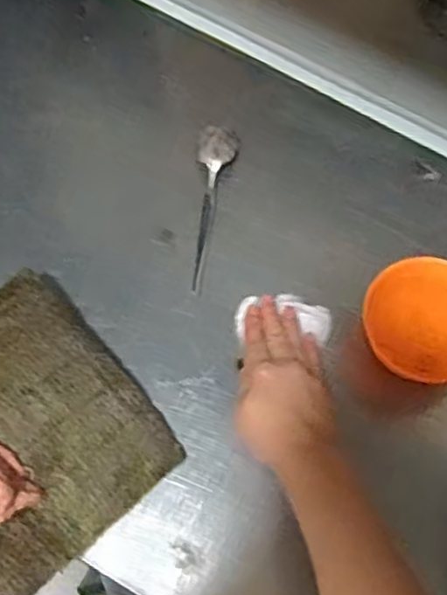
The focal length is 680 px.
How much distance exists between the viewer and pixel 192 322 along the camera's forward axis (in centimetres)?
58.7

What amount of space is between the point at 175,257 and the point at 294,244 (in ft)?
0.378

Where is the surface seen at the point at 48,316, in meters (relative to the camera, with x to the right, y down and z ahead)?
(-0.136, 0.016, 0.528)

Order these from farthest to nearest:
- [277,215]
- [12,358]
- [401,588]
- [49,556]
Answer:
1. [277,215]
2. [12,358]
3. [49,556]
4. [401,588]

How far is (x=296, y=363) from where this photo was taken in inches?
20.31

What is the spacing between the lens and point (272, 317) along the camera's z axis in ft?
1.868

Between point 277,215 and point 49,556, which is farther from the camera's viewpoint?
point 277,215

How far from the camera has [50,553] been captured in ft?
1.491

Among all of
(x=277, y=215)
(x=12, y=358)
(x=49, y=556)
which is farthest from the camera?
(x=277, y=215)

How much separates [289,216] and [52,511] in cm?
34.4

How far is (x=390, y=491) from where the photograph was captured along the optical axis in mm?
595

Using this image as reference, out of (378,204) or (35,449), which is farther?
(378,204)

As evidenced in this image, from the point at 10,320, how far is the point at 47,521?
15.5 centimetres

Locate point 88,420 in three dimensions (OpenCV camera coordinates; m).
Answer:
(-0.103, 0.094, 0.508)

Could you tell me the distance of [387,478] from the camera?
60.0 cm

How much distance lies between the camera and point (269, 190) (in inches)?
25.71

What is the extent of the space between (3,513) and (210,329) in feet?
0.756

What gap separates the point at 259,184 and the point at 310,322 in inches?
5.96

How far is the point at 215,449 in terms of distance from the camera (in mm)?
531

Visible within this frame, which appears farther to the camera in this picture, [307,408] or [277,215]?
[277,215]

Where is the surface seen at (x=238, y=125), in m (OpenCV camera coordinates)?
(0.013, -0.156, 0.657)

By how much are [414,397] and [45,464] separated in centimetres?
33.3

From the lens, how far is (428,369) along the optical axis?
547mm
